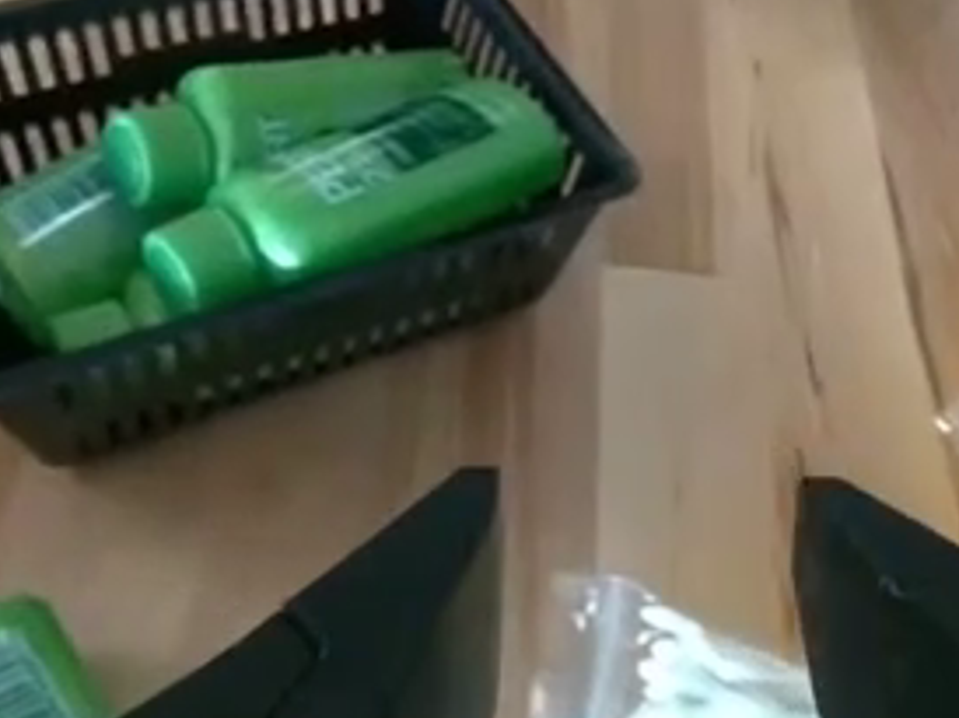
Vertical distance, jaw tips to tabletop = 13.7 centimetres
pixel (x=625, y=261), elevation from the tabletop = 0.0 centimetres
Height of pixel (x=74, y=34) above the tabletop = 4.5 centimetres
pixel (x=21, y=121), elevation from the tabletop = 2.6 centimetres
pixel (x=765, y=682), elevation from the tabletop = 2.0 centimetres
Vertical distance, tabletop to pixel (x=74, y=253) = 3.0 centimetres
